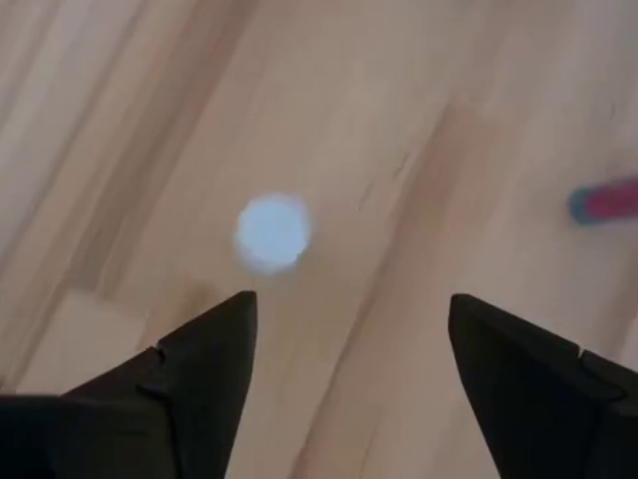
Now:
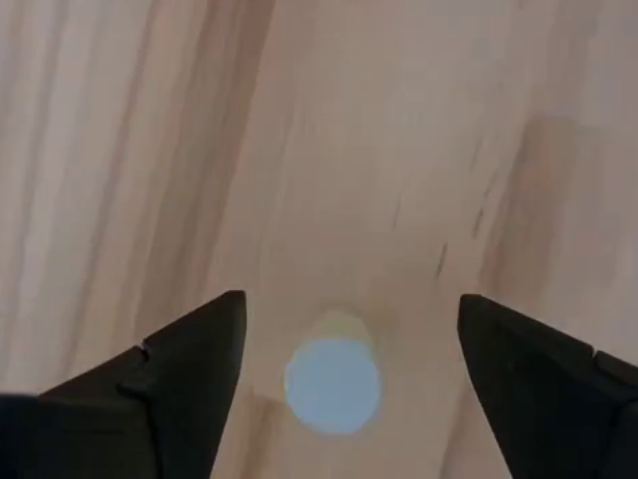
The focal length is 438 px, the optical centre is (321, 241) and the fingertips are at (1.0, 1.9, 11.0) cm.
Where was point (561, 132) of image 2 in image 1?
[467, 120]
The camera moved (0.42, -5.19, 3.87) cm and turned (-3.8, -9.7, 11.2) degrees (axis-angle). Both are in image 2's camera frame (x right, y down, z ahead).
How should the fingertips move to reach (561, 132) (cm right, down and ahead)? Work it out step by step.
In image 1: (467, 120)
Lens distortion: small
With the camera's turn undone = (467, 120) rotated by (3.8, 9.7, -11.2) degrees = (527, 42)
Parallax in y = 42 − 132 = -90 px
Pixels from centre = 42 − 241 = -199 px
Depth = (focal length × move down − pixels from centre × move ahead) ÷ parallax = (438 × (-5.19) − (-199) × 3.87) ÷ (-90) = (-2273.22 − (-770.13)) ÷ (-90) = -1503.09 ÷ (-90) = 16.7 cm
Right of the camera ≈ 9.3 cm
Down from the camera ≈ -4.2 cm
From the fingertips = (right, down, depth) − fingertips = (9.3, -4.2, 16.7) − (1.0, 1.9, 11.0) = (8.3, -6.1, 5.7) cm
Between the fingers? no
